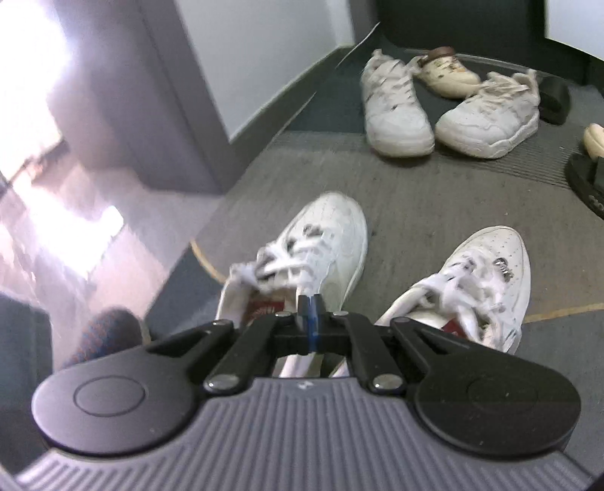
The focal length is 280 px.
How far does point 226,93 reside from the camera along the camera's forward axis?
419mm

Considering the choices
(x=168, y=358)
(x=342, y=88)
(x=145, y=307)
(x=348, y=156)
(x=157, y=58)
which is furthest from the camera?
(x=342, y=88)

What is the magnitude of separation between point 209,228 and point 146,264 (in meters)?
0.127

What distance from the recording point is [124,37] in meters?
0.249

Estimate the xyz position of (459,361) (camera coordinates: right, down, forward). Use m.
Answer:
(0.040, 0.033, 0.060)

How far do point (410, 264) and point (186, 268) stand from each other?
0.304 m

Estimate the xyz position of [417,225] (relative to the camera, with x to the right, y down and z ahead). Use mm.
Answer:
(141, -13, 344)

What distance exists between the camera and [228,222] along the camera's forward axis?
16.62 inches

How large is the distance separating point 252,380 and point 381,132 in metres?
0.420

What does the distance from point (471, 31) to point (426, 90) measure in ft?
1.635

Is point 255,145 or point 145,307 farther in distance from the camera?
point 255,145

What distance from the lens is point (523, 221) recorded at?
0.305 metres

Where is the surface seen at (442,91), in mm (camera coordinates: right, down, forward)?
(309, -332, 532)

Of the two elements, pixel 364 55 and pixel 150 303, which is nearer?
pixel 150 303

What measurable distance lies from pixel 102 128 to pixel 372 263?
728 millimetres

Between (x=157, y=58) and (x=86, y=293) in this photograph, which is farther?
(x=86, y=293)

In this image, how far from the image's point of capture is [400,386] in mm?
56

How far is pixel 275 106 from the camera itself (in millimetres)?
547

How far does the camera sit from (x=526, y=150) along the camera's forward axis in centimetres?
39.2

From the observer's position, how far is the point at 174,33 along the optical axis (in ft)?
0.902

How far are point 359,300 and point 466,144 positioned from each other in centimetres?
29.1

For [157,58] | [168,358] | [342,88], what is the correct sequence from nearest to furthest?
[168,358] < [157,58] < [342,88]

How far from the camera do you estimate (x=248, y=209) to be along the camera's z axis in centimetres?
43.0
